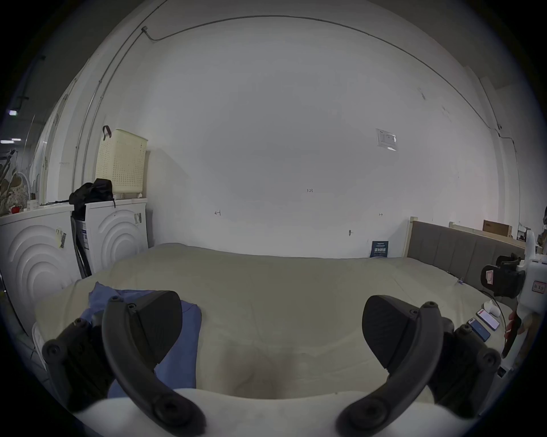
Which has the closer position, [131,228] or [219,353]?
[219,353]

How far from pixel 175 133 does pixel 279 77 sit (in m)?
0.958

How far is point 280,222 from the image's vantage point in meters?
1.112

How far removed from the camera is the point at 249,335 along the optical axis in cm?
36.9

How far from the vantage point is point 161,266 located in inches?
27.18

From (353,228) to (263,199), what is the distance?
698 mm

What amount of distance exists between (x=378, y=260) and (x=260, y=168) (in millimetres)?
1081

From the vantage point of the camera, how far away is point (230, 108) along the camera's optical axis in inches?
39.51

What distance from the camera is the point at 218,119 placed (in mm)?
1016

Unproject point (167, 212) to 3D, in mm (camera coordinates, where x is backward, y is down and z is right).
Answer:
(-1112, -51, -853)

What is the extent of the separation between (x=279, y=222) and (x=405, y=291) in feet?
2.851

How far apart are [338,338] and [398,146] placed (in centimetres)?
147.8

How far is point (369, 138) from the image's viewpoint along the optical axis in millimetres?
1031

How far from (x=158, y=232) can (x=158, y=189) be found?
355 mm

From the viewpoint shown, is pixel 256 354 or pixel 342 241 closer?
pixel 256 354

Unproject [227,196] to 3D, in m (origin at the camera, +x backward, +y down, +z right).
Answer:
(-1.094, -0.158, -0.322)

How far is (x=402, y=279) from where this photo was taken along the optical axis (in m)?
0.658

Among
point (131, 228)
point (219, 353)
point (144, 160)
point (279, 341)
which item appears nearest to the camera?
point (219, 353)

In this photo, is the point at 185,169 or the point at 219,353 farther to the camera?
the point at 185,169

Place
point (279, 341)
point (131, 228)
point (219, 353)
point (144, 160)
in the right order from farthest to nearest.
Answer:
1. point (144, 160)
2. point (131, 228)
3. point (279, 341)
4. point (219, 353)

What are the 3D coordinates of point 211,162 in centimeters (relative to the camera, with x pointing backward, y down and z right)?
(-106.3, -41.1, -44.6)

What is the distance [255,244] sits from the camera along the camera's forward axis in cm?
112.9

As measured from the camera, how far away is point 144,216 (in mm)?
986
